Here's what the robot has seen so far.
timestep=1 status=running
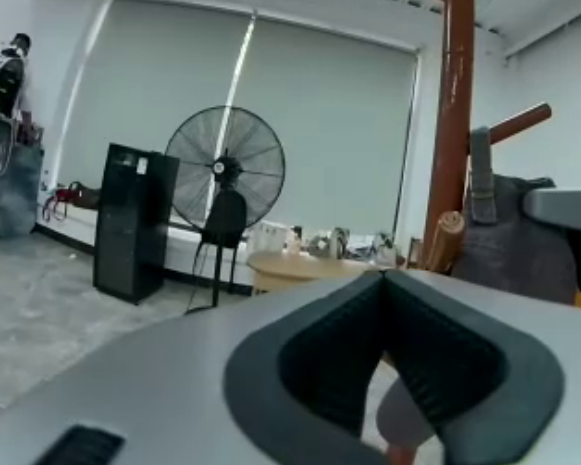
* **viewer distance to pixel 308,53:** 2.33 meters.
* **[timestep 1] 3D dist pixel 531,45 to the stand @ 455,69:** 3.09 meters.
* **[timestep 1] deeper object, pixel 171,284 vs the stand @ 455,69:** Pixel 171,284.
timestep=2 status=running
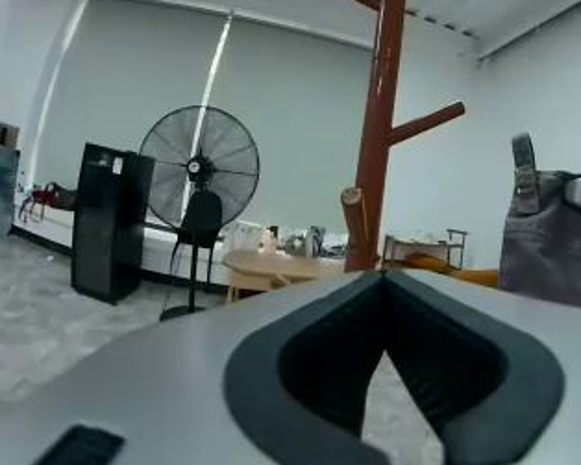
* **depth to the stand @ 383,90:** 0.26 meters.
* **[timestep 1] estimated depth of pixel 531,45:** 1.63 meters.
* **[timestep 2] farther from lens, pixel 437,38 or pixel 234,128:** Pixel 437,38.
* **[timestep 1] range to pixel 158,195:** 2.08 meters.
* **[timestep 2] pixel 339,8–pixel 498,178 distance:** 2.34 meters.
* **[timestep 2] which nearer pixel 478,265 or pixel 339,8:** Pixel 339,8.
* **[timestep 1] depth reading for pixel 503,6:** 1.40 meters.
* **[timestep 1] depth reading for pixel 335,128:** 2.49 meters.
